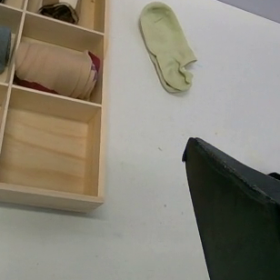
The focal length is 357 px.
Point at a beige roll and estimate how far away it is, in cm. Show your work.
Pixel: (54, 68)
Edges: (15, 60), (97, 77)
Span in the image = √((97 − 15)² + (77 − 60)²) = 84 px
Actual span ≈ 9.8 cm
Distance = focal length × actual span / span in the image = 357 × 9.8 / 84 = 41.7 cm
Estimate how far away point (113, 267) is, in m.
0.388
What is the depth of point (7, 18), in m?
0.441
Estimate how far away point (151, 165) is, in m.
0.465
